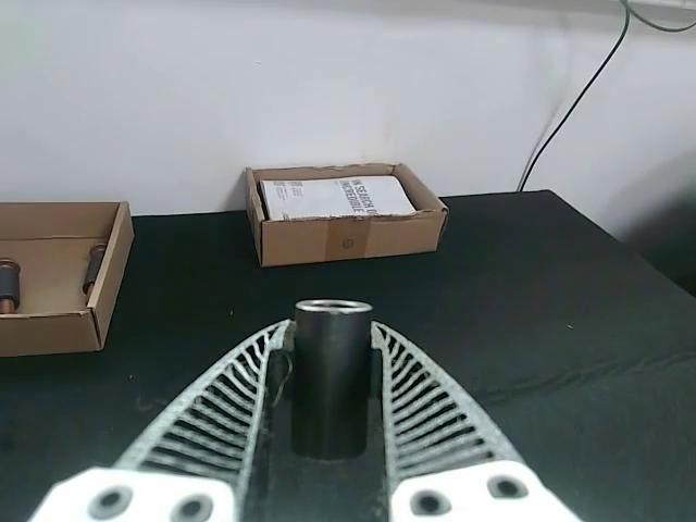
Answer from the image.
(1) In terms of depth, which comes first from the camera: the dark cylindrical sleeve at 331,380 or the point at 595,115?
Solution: the dark cylindrical sleeve at 331,380
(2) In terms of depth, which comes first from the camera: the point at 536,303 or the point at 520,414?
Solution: the point at 520,414
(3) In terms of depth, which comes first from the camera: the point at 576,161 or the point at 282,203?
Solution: the point at 282,203
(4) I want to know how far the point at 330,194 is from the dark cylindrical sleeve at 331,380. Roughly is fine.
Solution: roughly 415 millimetres
